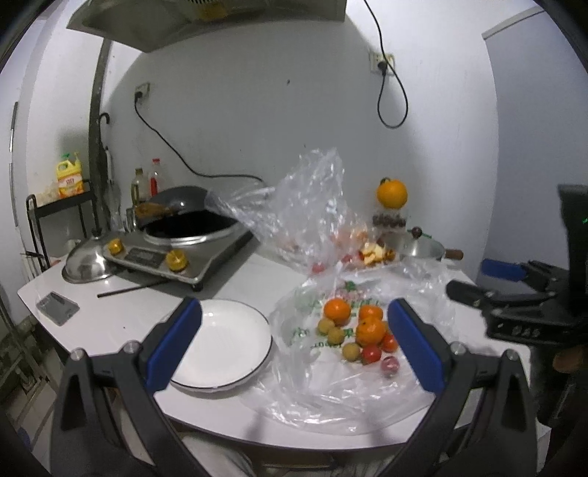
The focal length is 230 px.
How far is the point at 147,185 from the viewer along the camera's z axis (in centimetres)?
76.4

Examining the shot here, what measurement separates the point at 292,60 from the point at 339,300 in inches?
30.89

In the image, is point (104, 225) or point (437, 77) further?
point (104, 225)

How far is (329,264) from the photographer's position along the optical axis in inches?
19.49

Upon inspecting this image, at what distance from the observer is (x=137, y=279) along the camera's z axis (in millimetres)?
448

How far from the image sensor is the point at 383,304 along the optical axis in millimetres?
381

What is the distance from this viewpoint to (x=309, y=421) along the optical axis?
0.598ft

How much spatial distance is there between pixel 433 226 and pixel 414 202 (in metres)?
0.130

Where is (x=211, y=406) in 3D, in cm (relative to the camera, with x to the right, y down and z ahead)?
(-9.5, 19.7, 19.5)

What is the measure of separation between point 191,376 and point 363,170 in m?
0.740

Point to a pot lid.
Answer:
(86, 259)

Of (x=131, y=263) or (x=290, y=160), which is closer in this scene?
(x=131, y=263)

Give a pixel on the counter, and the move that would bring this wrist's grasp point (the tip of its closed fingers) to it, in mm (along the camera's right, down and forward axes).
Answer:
[121, 308], offset (-342, 109, 208)

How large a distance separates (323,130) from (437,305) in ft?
2.065

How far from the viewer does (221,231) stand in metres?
0.505

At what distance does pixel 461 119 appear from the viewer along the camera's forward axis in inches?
23.37

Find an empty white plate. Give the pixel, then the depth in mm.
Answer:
[217, 345], 289 mm

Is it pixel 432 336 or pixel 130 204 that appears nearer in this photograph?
pixel 432 336

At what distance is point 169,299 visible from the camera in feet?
1.283

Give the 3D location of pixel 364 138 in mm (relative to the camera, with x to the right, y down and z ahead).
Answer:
(242, -334, 688)

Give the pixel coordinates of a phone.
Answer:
(57, 303)
